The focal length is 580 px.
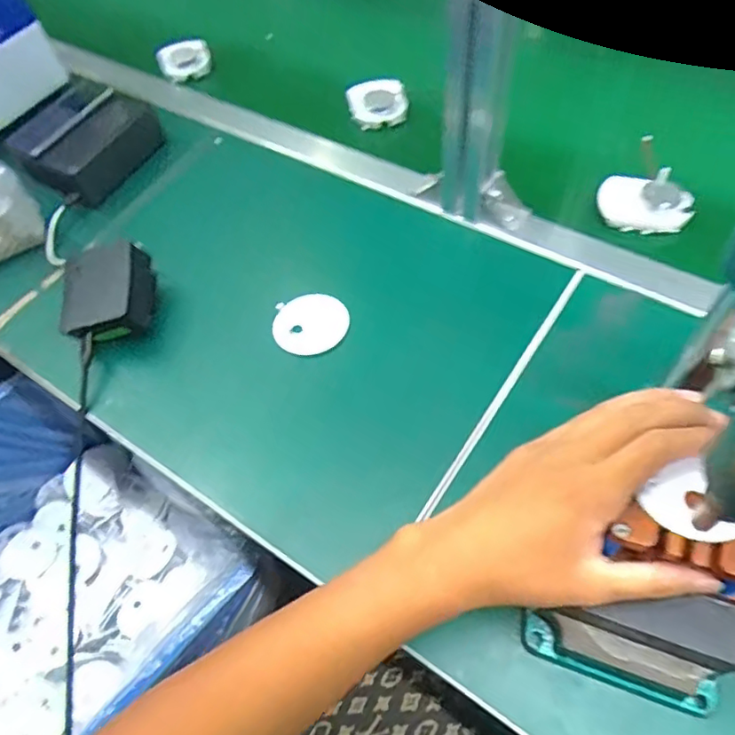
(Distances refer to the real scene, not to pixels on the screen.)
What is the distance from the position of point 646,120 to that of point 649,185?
45.4 centimetres

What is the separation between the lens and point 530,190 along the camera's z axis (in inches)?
37.70

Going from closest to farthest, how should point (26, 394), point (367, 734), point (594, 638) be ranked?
point (594, 638) → point (367, 734) → point (26, 394)

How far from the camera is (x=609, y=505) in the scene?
0.289 m

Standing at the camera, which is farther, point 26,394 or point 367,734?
point 26,394

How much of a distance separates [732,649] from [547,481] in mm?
128

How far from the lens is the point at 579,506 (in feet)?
0.950

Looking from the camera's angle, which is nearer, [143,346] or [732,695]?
[732,695]

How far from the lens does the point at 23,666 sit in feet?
2.349

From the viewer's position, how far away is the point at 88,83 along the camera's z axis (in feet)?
2.168

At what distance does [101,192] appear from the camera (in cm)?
57.7

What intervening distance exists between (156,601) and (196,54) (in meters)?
0.673

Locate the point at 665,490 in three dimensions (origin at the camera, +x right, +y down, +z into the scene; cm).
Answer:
(15.1, 6.2, 29.4)

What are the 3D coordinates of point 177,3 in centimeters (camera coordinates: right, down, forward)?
(-30.6, -58.7, 93.4)

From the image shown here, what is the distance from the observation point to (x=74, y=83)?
0.642 meters

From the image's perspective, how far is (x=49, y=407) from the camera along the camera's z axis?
0.707 metres

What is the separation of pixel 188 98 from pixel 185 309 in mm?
328

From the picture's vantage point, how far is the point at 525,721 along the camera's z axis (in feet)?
1.109

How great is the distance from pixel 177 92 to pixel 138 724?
2.176ft

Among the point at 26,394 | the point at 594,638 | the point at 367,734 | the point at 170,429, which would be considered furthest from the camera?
the point at 26,394

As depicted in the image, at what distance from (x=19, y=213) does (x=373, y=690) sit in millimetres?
512

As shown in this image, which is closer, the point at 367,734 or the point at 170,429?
the point at 367,734

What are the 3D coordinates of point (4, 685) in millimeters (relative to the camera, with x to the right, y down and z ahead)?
(-438, 384, 699)
